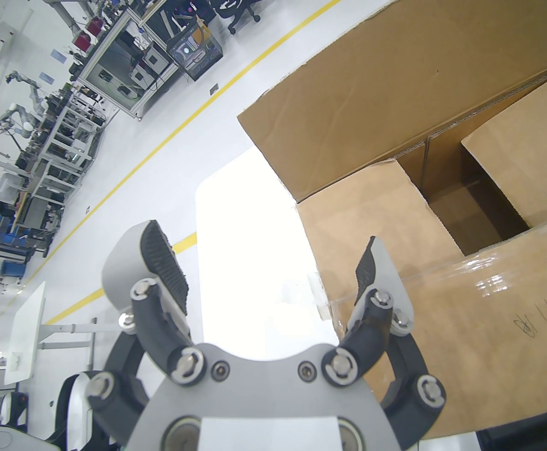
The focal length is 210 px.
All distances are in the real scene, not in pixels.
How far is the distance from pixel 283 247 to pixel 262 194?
0.500 ft

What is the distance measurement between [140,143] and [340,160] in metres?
3.203

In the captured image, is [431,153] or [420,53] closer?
[420,53]

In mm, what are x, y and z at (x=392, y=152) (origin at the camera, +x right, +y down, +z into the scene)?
(139, -83, 220)

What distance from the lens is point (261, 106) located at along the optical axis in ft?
0.646

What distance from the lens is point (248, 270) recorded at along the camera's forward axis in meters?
0.466

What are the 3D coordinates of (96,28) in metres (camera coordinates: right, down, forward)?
(-2.376, -2.778, 2.489)

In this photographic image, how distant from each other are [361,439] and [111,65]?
152.16 inches

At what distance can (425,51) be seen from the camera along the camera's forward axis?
0.164 meters

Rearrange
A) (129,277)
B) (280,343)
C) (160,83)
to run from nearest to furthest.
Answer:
(129,277), (280,343), (160,83)

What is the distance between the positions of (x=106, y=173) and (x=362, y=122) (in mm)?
3963

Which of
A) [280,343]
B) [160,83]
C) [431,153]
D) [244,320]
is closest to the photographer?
[431,153]

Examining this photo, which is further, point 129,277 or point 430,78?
point 430,78

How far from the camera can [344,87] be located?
18.4cm

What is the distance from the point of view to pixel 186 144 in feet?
6.604

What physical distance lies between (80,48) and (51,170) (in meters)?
2.548

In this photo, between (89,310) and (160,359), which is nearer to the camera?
(160,359)

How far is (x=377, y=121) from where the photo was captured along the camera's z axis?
0.659 feet

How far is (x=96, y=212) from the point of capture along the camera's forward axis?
2.818 m

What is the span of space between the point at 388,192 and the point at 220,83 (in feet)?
7.804

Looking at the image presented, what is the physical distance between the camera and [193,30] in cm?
200.3

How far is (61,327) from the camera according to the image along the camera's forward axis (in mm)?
1254

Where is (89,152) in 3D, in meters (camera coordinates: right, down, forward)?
(-3.478, -1.474, 3.791)
